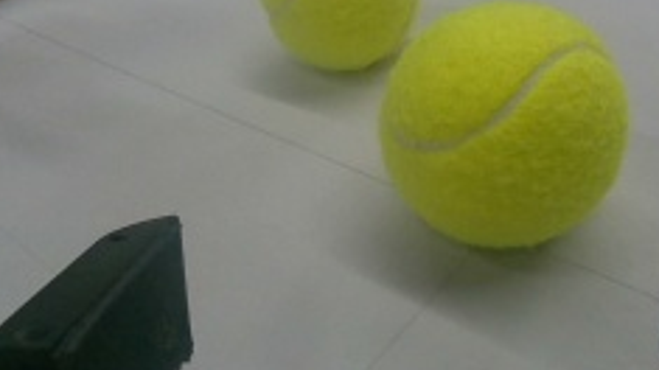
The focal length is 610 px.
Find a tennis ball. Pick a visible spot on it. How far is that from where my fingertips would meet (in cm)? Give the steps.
Where the fingertips would meet: at (417, 256), depth ~ 11.2 cm
Tennis ball: at (503, 105), depth ~ 14.0 cm
Ahead = object depth - fingertip depth = 14.0 - 11.2 = 2.8 cm
Right of the fingertips ~ 2.2 cm
Down from the fingertips ~ -3.3 cm
Distance = sqrt(ahead**2 + right**2 + down**2) = sqrt(2.8**2 + 2.2**2 + (-3.3)**2) = 4.9 cm
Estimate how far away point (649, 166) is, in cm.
19.9
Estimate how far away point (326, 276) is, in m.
0.184
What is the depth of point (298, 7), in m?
0.230
